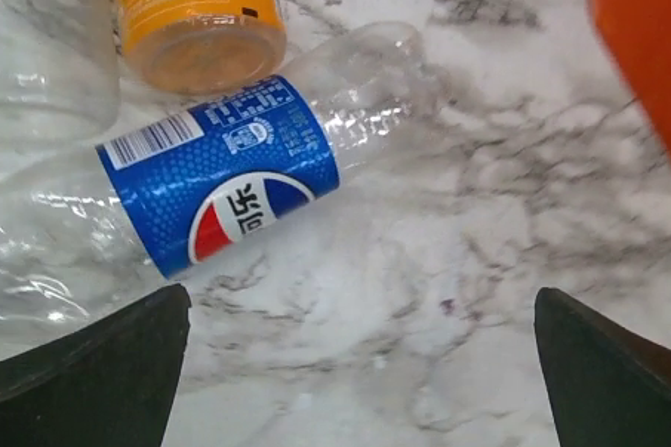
From the camera's spot, on which side of the blue-labelled bottle near 91,228 should I tell someone to look for the blue label near 209,175, left or right? Answer: right
Would you disagree or agree that, from the camera's view, the blue-labelled bottle near 91,228 is not on the gripper's left? Answer: disagree
